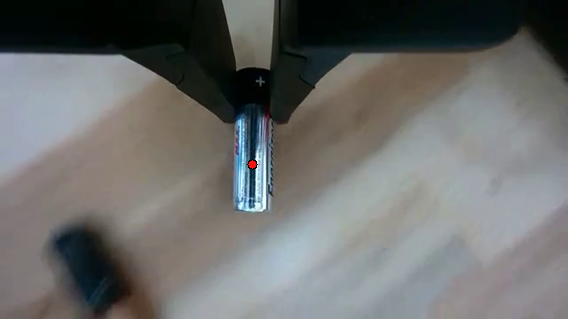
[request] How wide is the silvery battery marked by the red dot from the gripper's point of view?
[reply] 1.2 centimeters.
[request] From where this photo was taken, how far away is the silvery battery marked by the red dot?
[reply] 8.9 centimeters.
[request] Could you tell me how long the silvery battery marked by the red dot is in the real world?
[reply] 4.6 centimeters.
